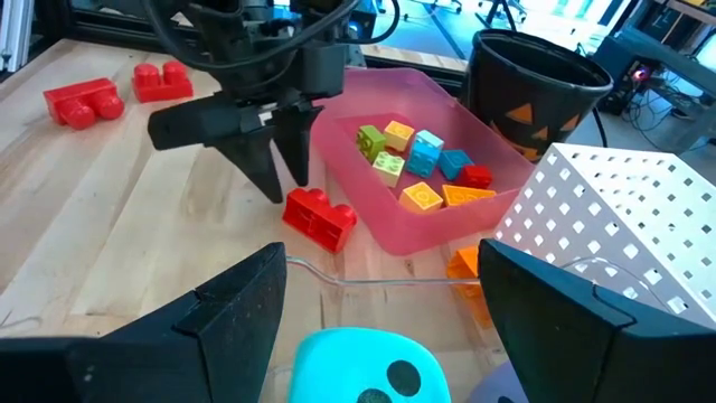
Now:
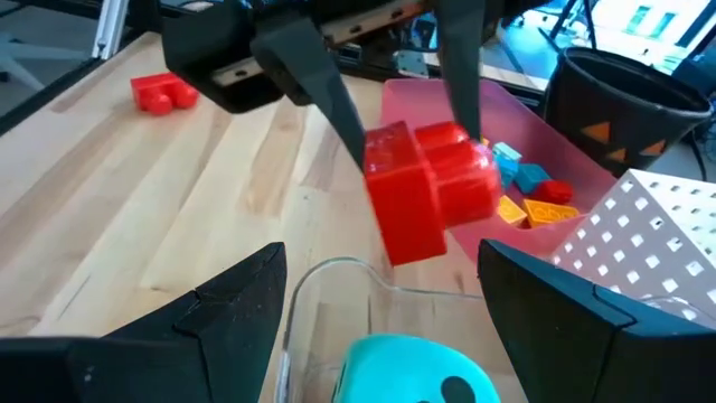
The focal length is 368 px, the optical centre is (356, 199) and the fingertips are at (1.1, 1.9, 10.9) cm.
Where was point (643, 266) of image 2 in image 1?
[571, 232]
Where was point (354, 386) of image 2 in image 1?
[304, 384]
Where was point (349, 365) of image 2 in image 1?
[300, 364]
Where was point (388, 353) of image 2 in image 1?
[336, 347]
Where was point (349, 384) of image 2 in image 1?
[300, 382]
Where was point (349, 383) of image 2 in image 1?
[300, 381]
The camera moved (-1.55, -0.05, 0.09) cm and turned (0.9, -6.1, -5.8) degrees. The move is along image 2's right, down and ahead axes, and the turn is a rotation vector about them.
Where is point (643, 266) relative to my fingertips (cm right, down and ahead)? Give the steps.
In image 1: (571, 232)
Lens distortion: small, but there's too little parallax to triangulate reliably
Estimated depth ≈ 27.1 cm
Right of the camera ≈ 21.5 cm
Down from the camera ≈ 5.0 cm
From the fingertips = (right, down, depth) − fingertips = (21.5, 5.0, 27.1) − (1.1, 1.9, 10.9) = (20.4, 3.1, 16.2) cm
Is that point where the fingertips would close? no
